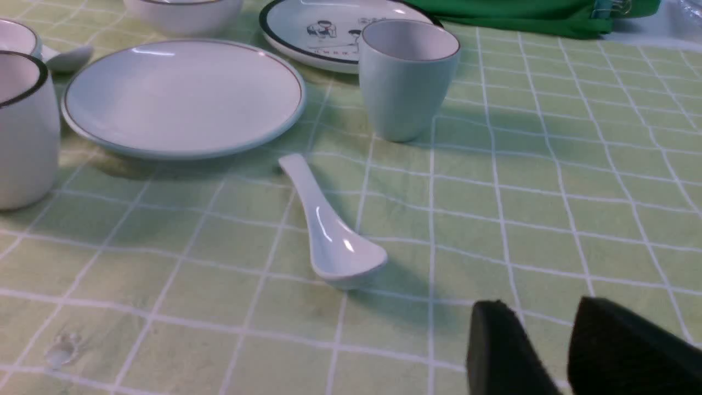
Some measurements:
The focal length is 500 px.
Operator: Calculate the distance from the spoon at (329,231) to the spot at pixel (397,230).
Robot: 4.6 cm
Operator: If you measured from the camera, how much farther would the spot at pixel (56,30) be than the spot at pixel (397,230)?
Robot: 16.6 cm
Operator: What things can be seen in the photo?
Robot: White cups, plates, a bowl, spoons, a checked tablecloth, something green, dark gripper fingers
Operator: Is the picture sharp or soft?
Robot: The picture is somewhat soft, with little fine detail.
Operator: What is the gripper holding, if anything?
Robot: Nothing that can be seen
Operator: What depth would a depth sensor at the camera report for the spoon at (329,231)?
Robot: 30.9 cm
